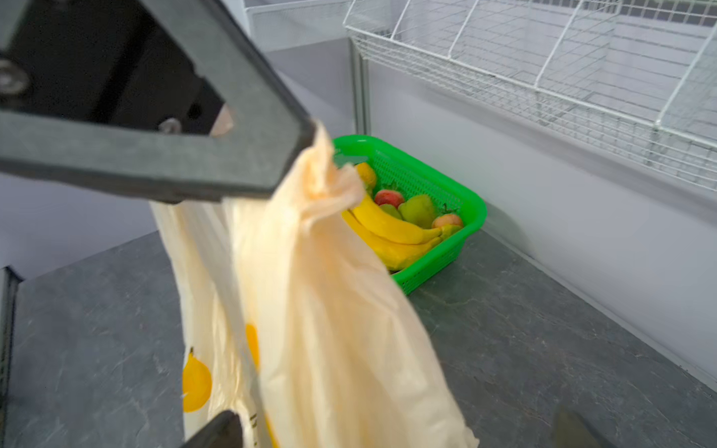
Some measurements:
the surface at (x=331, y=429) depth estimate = 7cm.
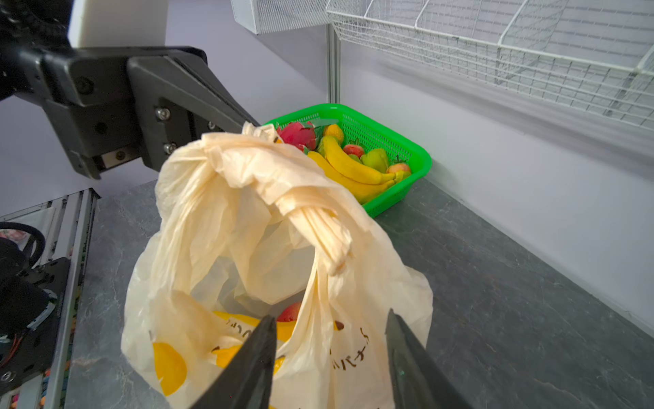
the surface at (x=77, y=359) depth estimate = 32cm.
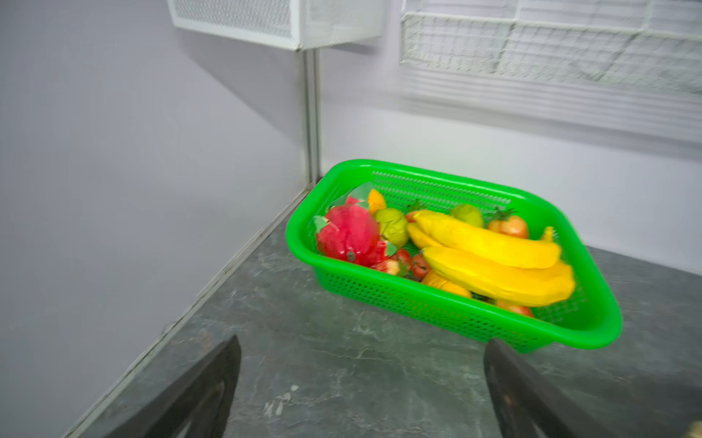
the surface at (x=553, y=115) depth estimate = 42cm.
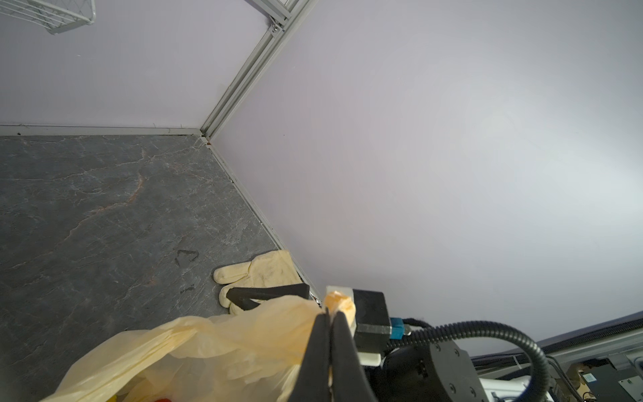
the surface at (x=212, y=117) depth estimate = 71cm.
